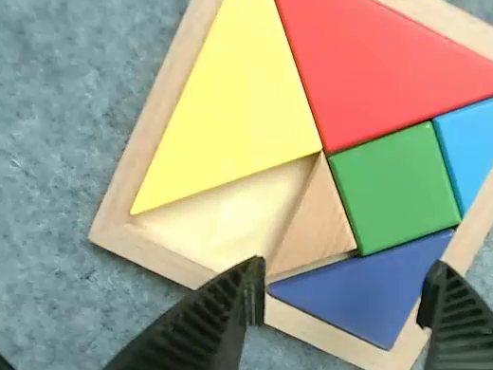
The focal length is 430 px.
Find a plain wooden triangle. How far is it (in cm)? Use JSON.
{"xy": [318, 233], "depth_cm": 14.1}
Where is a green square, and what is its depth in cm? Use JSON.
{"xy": [392, 178], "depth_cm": 13.8}
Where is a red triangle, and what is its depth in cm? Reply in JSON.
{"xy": [379, 74], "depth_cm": 13.4}
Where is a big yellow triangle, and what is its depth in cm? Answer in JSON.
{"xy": [240, 122], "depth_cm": 13.7}
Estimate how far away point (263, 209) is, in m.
0.146
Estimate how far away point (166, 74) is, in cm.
13.7
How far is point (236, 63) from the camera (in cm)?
13.4
